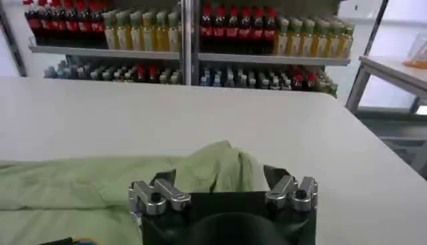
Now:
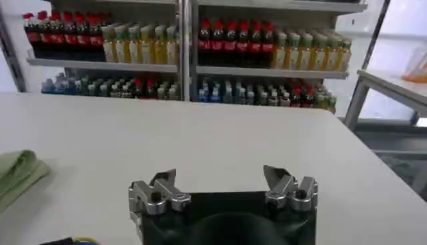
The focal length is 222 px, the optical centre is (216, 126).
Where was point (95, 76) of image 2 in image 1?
[97, 63]
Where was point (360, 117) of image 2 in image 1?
[360, 105]
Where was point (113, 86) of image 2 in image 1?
[115, 74]
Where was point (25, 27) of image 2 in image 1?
[26, 14]
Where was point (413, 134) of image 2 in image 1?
[414, 121]
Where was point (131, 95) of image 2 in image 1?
[133, 82]
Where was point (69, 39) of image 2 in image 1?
[70, 26]
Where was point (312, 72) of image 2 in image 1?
[314, 59]
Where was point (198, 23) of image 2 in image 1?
[199, 10]
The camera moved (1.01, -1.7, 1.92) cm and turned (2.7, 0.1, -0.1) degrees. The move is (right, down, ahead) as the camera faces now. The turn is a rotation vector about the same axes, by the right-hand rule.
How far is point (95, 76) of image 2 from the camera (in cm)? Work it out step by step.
Match in image 1: (97, 63)
Lens distortion: small
Corrected for the turn = (97, 63) rotated by (-2.7, -0.1, 0.1) degrees = (98, 74)
Parallax in x = 98 − 95 = 3 px, too small to triangulate
Depth ≈ 149.0 cm
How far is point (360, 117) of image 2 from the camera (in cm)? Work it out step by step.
Match in image 1: (360, 105)
Lens distortion: small
Corrected for the turn = (360, 105) rotated by (-2.7, -0.1, 0.1) degrees = (359, 116)
Parallax in x = 359 − 360 = -1 px, too small to triangulate
Depth ≈ 214.7 cm
